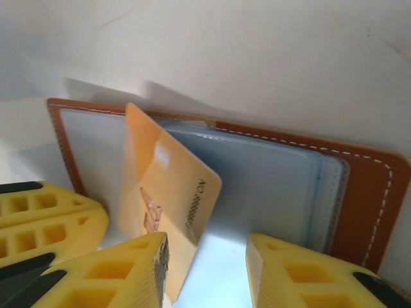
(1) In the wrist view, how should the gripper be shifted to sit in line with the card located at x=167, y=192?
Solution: 1.6 centimetres to the left, 1.3 centimetres up
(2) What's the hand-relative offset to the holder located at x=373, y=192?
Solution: 4.6 centimetres to the right, 3.1 centimetres up, 1.0 centimetres back
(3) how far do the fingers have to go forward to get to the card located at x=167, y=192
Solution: 1.4 centimetres
